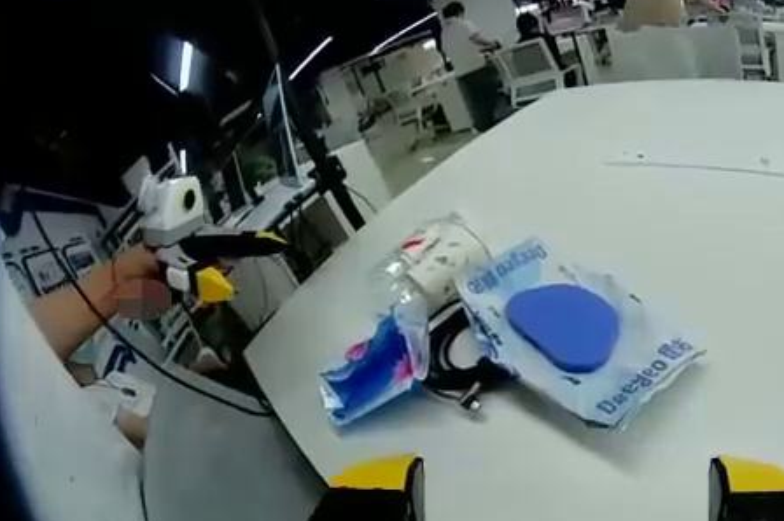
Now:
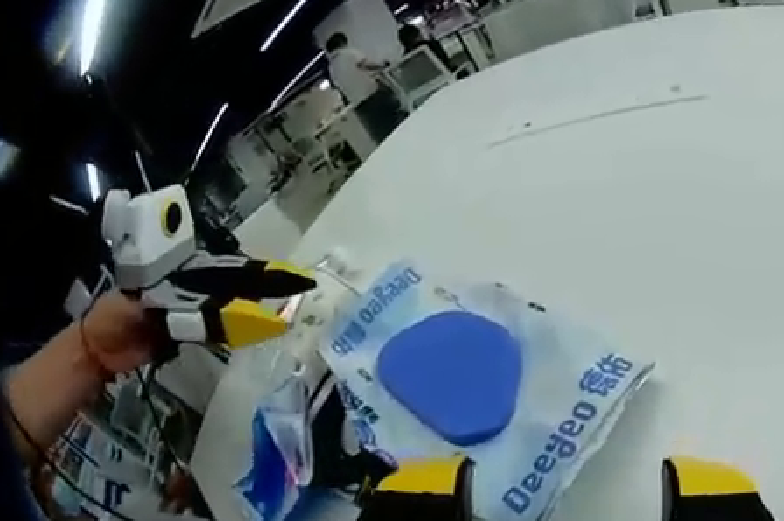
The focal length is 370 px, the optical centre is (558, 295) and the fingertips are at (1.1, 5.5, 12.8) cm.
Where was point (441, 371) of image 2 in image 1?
[561, 322]
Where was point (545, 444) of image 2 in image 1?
[630, 379]
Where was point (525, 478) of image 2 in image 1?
[615, 396]
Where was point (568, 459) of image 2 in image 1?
[646, 388]
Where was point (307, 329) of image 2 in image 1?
[438, 266]
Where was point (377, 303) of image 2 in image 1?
[511, 263]
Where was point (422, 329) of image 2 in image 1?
[546, 292]
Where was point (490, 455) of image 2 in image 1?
[591, 380]
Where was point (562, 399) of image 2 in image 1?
[645, 356]
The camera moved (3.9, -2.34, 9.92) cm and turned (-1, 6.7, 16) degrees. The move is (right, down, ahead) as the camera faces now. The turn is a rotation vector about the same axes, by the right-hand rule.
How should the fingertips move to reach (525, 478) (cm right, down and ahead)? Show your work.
In image 1: (615, 396)
Lens distortion: too large to triangulate
Depth ~ 14.1 cm
Right of the camera ~ -1.4 cm
Down from the camera ~ 7.7 cm
Offset = (right, down, depth) - fingertips = (-1.4, 7.7, 14.1) - (1.1, 5.5, 12.8) = (-2.5, 2.2, 1.3) cm
If I closed now, would that point be between the fingertips? no
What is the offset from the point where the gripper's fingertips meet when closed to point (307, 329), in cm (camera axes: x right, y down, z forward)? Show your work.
In image 1: (438, 266)
Lens distortion: too large to triangulate
Depth ~ 26.0 cm
Right of the camera ~ -21.4 cm
Down from the camera ~ 2.9 cm
Offset = (right, down, depth) - fingertips = (-21.4, 2.9, 26.0) - (1.1, 5.5, 12.8) = (-22.5, -2.6, 13.2) cm
If I closed now, would that point be between the fingertips? no
